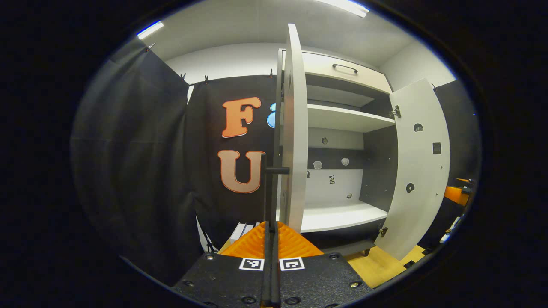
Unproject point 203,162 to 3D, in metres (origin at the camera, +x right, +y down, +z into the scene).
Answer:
(-0.212, 0.022, 0.376)

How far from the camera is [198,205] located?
37.5 cm

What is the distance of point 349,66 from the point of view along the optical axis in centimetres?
15.6

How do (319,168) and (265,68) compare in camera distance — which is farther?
(265,68)

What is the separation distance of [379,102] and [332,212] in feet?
0.867

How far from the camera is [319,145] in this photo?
27.5cm

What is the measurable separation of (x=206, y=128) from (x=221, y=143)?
7.6cm

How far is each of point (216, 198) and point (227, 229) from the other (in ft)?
0.452

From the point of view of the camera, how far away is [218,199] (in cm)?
38.3

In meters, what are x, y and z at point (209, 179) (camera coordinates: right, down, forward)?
(-0.195, 0.082, 0.379)

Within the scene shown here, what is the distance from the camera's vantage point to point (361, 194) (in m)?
0.265

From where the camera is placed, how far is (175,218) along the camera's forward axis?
1.037ft

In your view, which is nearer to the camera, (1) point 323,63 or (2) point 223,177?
(1) point 323,63

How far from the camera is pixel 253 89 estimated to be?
373 mm

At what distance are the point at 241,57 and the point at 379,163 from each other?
0.634m

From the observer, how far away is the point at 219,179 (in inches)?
15.01

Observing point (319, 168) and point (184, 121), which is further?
point (184, 121)
